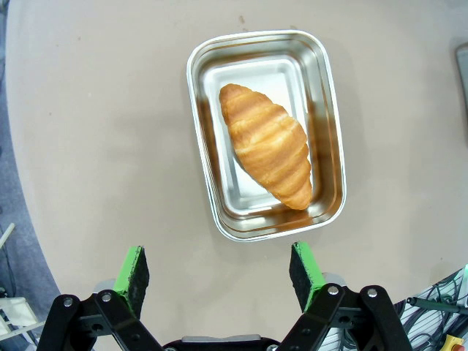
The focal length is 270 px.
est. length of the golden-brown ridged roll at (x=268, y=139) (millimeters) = 135
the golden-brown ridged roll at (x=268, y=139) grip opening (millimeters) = 69
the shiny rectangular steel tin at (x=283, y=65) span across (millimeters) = 139
